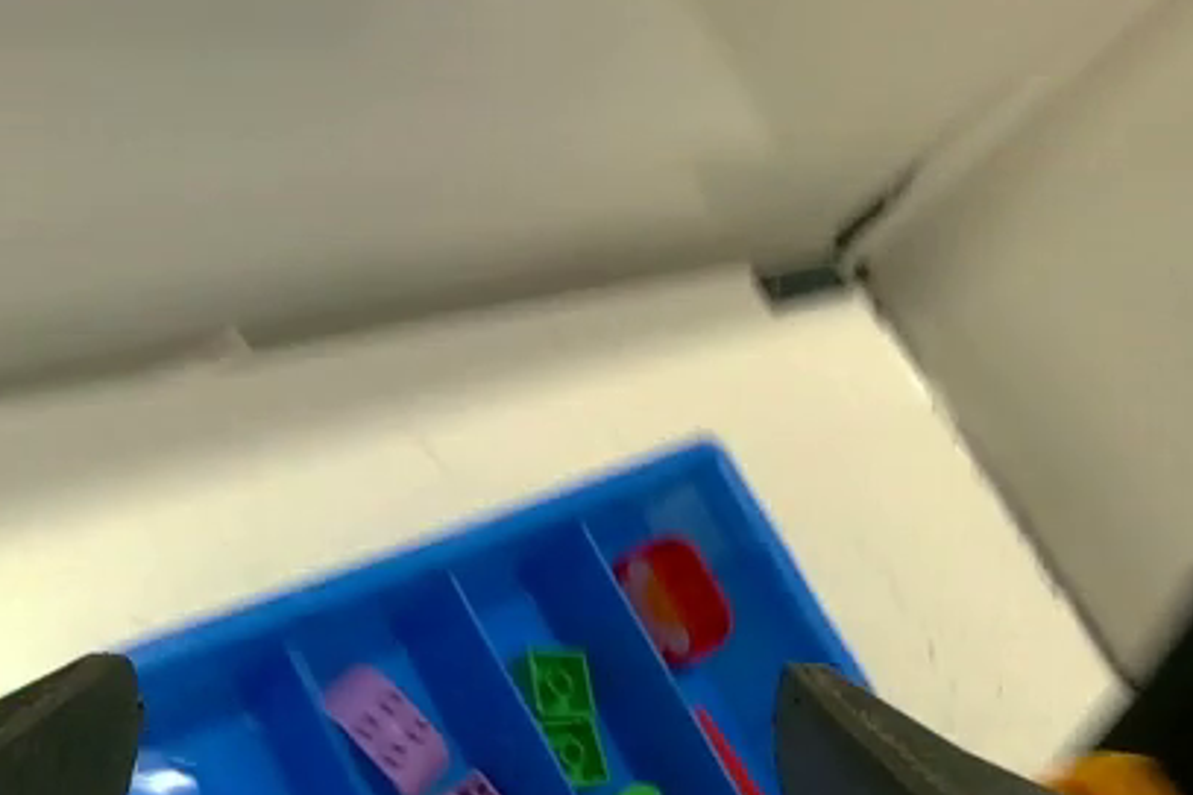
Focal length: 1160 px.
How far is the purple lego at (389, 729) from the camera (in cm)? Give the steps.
Physical span ≈ 6.0 cm
Opposite edges: (343, 674), (433, 782)
Span in pixels = √((433 − 343)² + (782 − 674)²) = 141 px
Depth = focal length × physical span ÷ span in pixels = 1160 × 6.0 ÷ 141 = 49.4 cm
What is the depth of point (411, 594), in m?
0.49
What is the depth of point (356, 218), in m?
0.53
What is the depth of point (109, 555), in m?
0.49
